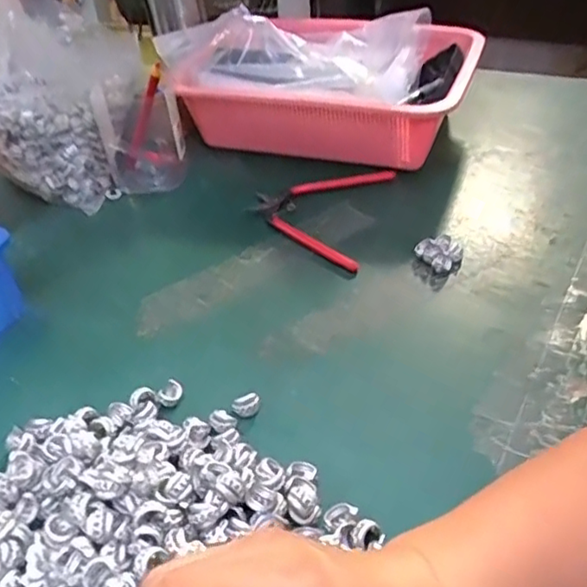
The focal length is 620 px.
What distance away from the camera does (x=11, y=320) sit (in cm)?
47.9

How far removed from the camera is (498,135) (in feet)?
2.153

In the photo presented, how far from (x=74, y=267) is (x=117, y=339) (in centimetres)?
10.2

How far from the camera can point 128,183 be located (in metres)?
0.629

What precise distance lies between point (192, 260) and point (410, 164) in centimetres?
22.8

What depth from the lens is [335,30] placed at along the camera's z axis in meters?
0.681

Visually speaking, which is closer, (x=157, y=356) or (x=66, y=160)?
(x=157, y=356)

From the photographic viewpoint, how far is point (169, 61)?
595 mm

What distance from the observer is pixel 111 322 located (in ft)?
1.598

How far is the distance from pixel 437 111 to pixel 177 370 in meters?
0.339

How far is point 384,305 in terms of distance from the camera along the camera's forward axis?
0.471 metres

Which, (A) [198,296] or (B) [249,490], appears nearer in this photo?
(B) [249,490]

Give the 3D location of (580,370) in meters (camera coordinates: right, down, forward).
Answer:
(0.190, 0.051, 0.414)

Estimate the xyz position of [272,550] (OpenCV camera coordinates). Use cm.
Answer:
(-0.7, 9.0, 21.8)

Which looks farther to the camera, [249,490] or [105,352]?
[105,352]

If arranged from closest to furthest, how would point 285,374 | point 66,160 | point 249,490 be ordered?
point 249,490
point 285,374
point 66,160

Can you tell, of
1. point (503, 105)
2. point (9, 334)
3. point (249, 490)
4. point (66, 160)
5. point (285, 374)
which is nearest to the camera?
point (249, 490)

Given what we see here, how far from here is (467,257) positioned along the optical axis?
0.505 meters

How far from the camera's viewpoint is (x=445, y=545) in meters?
0.258

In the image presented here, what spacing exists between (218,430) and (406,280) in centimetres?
19.8

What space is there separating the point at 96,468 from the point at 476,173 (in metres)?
0.437

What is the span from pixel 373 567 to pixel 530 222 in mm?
394

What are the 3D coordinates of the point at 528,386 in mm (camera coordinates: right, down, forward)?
(154, 61, 408)
